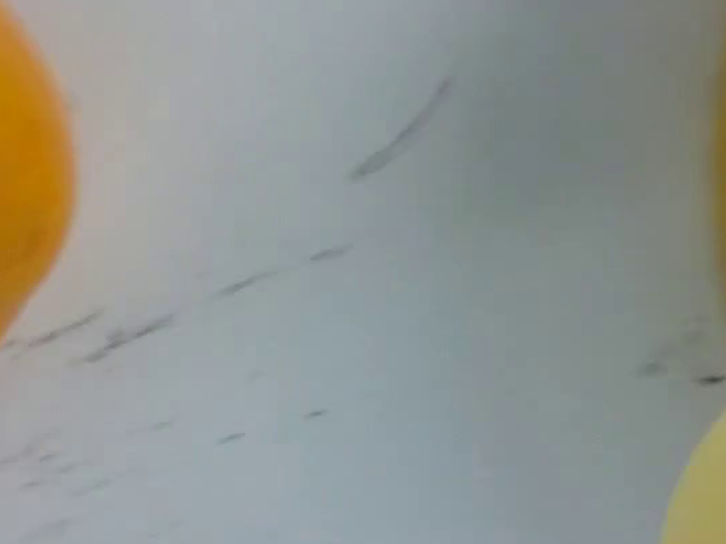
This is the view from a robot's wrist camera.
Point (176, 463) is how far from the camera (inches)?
9.3 inches, roughly.
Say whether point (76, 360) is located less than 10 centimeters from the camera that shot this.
No
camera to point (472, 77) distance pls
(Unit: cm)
Maybe 23.5 centimeters.
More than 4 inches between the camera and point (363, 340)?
Yes
